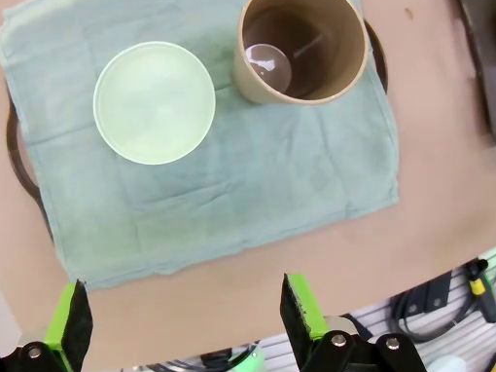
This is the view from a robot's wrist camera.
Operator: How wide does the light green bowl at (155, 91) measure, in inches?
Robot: Approximately 4.6in.
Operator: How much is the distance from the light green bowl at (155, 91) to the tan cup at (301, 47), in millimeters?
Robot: Approximately 153mm.
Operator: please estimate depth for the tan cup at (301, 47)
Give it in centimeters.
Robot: Approximately 31.8cm.
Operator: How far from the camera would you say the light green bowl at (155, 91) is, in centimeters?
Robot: Approximately 34.7cm.
